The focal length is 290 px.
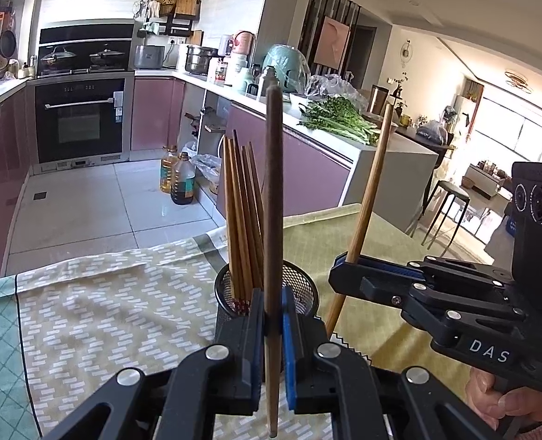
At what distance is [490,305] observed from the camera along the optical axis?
0.11m

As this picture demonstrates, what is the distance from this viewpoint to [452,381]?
0.889 feet

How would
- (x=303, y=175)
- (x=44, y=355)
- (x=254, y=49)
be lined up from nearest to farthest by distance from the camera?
(x=44, y=355) < (x=303, y=175) < (x=254, y=49)

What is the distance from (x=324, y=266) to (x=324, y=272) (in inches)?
0.66

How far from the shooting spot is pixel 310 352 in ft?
0.26

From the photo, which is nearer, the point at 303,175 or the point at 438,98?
the point at 303,175

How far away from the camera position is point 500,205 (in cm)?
368.1

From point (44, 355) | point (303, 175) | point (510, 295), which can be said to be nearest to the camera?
point (510, 295)

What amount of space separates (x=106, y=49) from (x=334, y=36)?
287.3 centimetres

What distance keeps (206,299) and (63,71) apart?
235.6 cm

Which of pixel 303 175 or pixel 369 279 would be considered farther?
pixel 303 175

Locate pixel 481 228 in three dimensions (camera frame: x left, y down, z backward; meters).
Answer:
(-3.166, 0.116, -3.486)

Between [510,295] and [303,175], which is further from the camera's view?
[303,175]

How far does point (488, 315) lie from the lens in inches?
4.23

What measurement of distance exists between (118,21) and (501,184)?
18.715 feet

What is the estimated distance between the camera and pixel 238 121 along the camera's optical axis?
134.1 centimetres

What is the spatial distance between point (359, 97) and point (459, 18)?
3206 mm

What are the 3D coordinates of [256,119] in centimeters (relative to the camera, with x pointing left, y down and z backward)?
(6.2, -44.1, -120.9)

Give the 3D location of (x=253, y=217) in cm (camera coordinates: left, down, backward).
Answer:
(1.6, -0.2, -25.8)

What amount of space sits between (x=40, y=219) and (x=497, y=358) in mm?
2006

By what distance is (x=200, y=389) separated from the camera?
6.2 cm

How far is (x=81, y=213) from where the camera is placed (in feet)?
5.04

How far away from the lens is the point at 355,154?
803 millimetres
